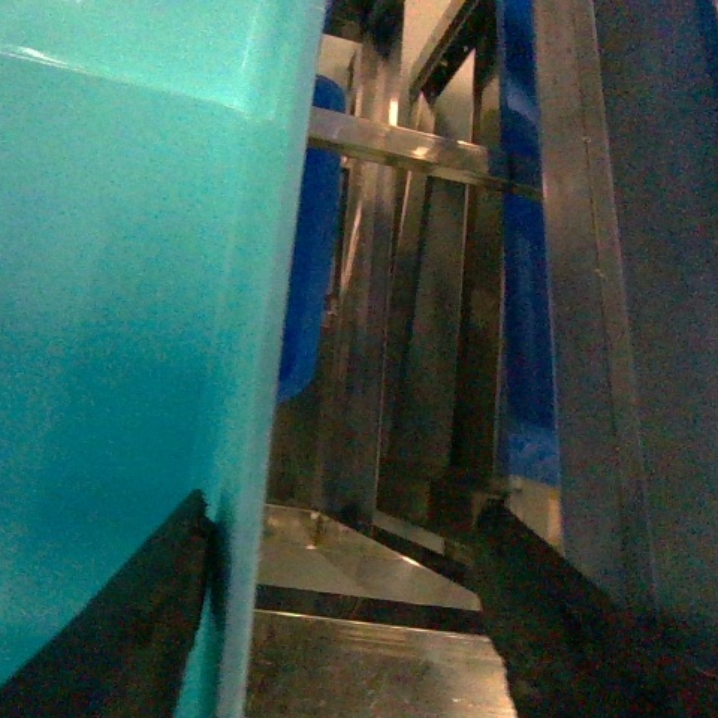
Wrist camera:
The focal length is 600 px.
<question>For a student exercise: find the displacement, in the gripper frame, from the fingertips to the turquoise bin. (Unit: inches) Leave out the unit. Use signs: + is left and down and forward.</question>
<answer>[3.3, -1.1, 4.3]</answer>
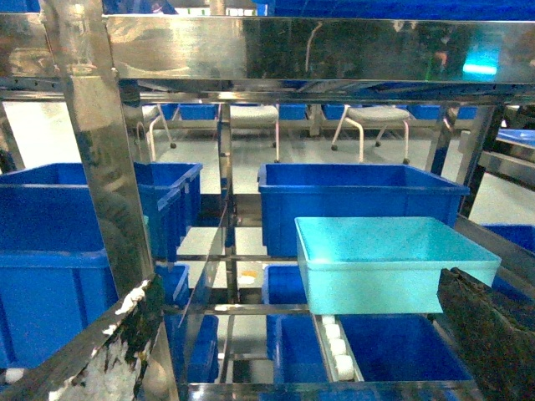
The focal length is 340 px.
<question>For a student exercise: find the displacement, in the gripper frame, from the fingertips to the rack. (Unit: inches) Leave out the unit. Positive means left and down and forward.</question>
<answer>[5.4, -1.8, 6.3]</answer>
